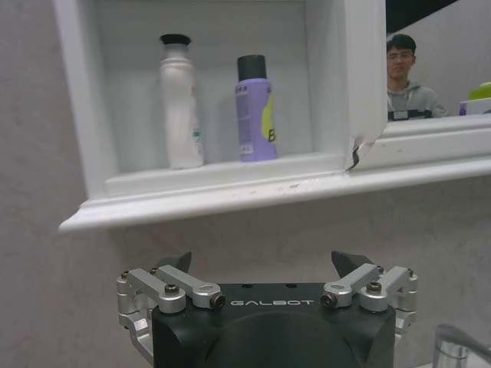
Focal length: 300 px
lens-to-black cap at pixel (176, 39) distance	31.6 cm
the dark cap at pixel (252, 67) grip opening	3.1 cm
